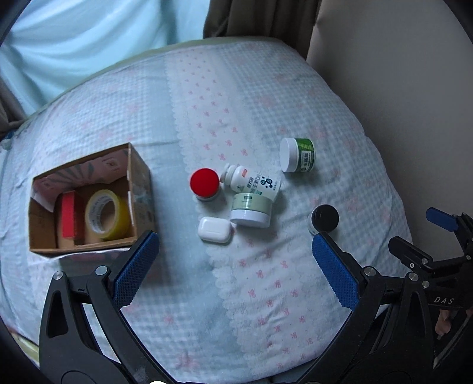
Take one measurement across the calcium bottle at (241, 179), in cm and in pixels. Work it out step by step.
Real span ≈ 10.3 cm
Edges: (221, 173), (278, 191)
Span in pixels = √((278 - 221)² + (191 - 173)²) = 60 px
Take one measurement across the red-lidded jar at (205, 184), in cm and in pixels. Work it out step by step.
Real span ≈ 5.2 cm
Edges: (190, 186), (219, 183)
Span in pixels = √((219 - 190)² + (186 - 183)²) = 29 px
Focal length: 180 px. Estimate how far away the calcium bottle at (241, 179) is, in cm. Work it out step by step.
Depth = focal length × real span / span in pixels = 180 × 10.3 / 60 = 30.9 cm
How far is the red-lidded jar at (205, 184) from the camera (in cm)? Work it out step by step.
Depth = focal length × real span / span in pixels = 180 × 5.2 / 29 = 32.3 cm
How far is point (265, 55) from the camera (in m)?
0.52
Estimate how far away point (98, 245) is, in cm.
21.6
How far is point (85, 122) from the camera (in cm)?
38.4
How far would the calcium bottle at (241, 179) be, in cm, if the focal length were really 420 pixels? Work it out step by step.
Depth = focal length × real span / span in pixels = 420 × 10.3 / 60 = 72.1 cm
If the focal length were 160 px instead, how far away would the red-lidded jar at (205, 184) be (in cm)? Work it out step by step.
Depth = focal length × real span / span in pixels = 160 × 5.2 / 29 = 28.7 cm
